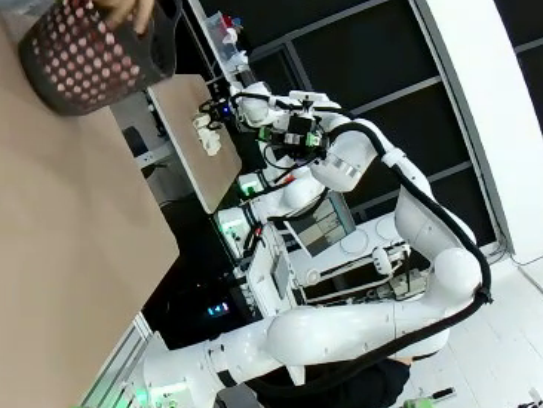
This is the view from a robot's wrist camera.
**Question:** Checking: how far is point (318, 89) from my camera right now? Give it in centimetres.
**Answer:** 466.4 centimetres

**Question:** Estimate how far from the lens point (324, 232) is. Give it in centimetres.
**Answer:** 327.1 centimetres

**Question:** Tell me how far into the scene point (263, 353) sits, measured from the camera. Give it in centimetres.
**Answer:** 102.6 centimetres

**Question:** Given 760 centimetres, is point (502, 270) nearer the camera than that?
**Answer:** yep

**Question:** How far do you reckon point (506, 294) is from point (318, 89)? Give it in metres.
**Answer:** 2.376 metres

